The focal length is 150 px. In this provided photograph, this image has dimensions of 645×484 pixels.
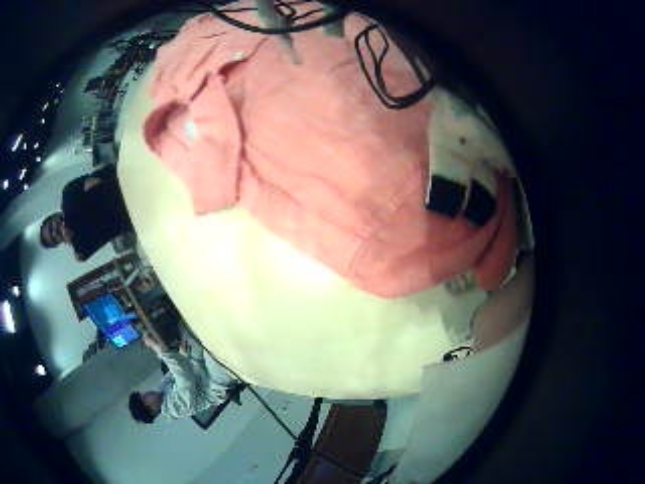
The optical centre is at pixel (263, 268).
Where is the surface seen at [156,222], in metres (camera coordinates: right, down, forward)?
(-0.193, -0.082, 0.229)

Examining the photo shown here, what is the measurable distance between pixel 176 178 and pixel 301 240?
0.172 m

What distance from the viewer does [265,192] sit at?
10.0 cm

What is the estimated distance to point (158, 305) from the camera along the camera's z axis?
5.729ft

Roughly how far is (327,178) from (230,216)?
90 mm

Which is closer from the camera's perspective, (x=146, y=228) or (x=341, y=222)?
(x=341, y=222)

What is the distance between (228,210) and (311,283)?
97 millimetres

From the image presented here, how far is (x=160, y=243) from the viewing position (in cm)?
25.0

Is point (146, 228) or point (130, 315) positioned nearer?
point (146, 228)

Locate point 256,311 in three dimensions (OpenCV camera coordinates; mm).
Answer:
(-8, 50, 170)

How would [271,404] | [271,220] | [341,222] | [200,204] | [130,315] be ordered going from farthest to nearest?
[271,404], [130,315], [200,204], [271,220], [341,222]

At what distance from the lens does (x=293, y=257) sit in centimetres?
11.7

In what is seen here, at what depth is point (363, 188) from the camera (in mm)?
65

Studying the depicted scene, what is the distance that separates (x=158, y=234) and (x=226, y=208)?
0.647 ft

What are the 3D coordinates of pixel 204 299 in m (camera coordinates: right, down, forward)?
(-0.095, 0.050, 0.232)

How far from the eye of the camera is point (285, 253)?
119 millimetres

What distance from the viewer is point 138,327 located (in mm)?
1524

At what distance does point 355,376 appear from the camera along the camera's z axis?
131 mm

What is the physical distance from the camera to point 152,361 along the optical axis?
5.366 feet

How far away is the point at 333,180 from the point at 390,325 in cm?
11.4

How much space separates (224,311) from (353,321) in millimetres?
168

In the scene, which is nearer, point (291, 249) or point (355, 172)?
point (355, 172)

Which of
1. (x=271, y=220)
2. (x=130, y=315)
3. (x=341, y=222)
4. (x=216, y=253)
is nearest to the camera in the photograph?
(x=341, y=222)
